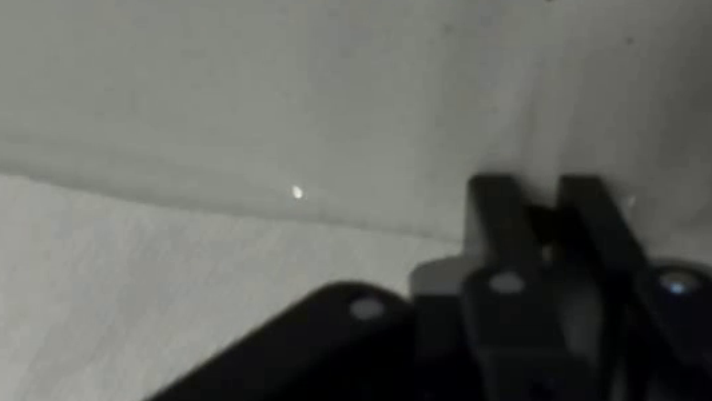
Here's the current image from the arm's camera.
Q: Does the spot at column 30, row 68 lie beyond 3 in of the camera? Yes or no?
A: Yes.
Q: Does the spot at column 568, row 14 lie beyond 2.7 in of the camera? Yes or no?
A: Yes.
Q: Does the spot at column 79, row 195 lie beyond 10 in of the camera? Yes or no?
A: No.
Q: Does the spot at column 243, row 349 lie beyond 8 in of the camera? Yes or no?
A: No.
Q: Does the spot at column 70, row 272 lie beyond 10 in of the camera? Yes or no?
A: No.
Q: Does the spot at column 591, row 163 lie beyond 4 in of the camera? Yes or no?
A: Yes.
